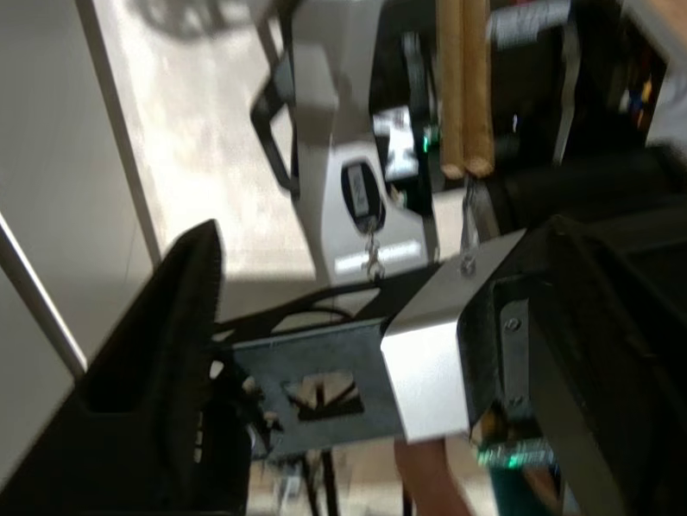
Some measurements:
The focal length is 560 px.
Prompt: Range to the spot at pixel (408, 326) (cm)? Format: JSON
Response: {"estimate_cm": 36.0}

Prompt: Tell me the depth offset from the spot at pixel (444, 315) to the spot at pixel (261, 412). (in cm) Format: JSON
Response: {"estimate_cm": 6.5}

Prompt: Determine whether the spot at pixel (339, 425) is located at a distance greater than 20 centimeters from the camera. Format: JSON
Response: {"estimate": true}

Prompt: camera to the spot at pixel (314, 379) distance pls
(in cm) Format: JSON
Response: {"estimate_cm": 40.1}

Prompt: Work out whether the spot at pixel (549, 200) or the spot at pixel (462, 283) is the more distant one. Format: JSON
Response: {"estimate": "spot at pixel (549, 200)"}

